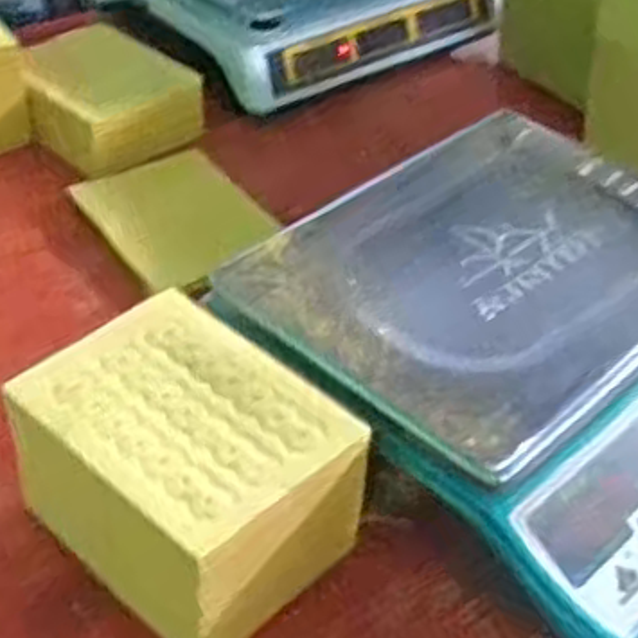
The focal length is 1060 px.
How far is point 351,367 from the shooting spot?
0.582 m

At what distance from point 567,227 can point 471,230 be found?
0.061 m

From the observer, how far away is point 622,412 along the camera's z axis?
583 millimetres

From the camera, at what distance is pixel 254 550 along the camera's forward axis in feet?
1.694

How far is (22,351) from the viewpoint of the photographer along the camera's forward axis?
28.61 inches

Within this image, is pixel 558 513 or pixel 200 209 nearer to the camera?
pixel 558 513

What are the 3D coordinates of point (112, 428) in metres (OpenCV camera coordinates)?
(-0.105, 0.056, 0.547)

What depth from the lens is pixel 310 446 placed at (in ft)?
1.778

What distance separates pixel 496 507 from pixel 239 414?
0.140 m

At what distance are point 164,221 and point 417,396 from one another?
0.329 m

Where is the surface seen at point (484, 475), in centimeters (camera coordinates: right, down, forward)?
(8.3, 7.8, 52.9)

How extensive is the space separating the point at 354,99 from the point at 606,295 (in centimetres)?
43.4

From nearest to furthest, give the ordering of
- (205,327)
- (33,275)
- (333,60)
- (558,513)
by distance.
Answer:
(558,513) → (205,327) → (33,275) → (333,60)

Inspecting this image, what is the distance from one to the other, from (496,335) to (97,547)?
0.250 m

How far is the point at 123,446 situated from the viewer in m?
0.537

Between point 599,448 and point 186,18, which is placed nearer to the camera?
point 599,448

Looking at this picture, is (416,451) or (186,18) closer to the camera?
(416,451)

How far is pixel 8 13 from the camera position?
3.762 ft

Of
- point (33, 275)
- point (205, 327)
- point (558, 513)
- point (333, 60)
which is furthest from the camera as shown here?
point (333, 60)

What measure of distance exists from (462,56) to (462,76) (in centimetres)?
3.0

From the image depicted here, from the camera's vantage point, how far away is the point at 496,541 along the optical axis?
0.534 m

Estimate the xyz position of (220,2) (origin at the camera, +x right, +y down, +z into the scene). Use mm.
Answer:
(-85, -275, 918)

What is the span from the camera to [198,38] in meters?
0.949
